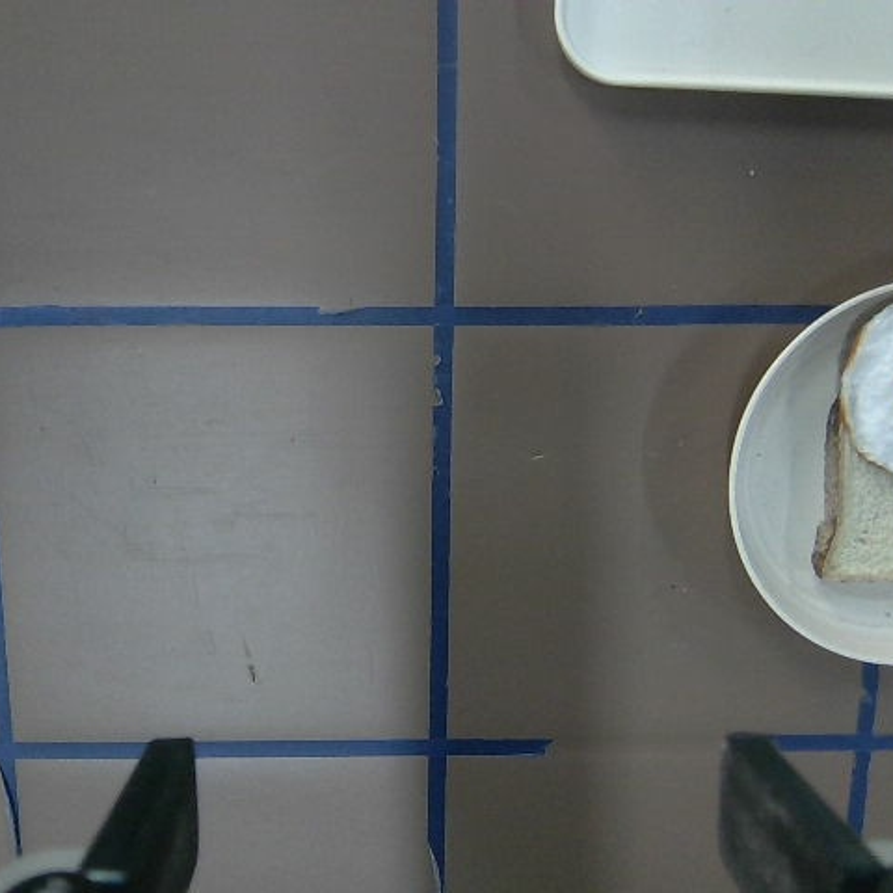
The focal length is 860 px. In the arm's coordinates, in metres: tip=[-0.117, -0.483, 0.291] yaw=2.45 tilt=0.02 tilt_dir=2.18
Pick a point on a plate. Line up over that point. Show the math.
Plate: pixel (869, 622)
Spot straight below the gripper: (400, 490)
Error right in the image: about 0.251 m
Error up in the image: about -0.077 m
Image right, in the arm's axes = (cos(yaw), sin(yaw)) = (cos(2.45), sin(2.45)) = (-0.770, 0.638)
Image up, in the arm's axes = (-sin(yaw), cos(yaw)) = (-0.638, -0.770)
Move = error right * image right + error up * image up = 0.251 * (-0.770, 0.638) + (-0.077) * (-0.638, -0.770) = (-0.144, 0.219) m
Target = tip + move = (-0.117, -0.483) + (-0.144, 0.219) = (-0.261, -0.264) m
Distance to move = sqrt((-0.144)^2 + 0.219^2) = 0.262 m
Lined up already (within 0.02 m)? 0.262 >= 0.02, so no
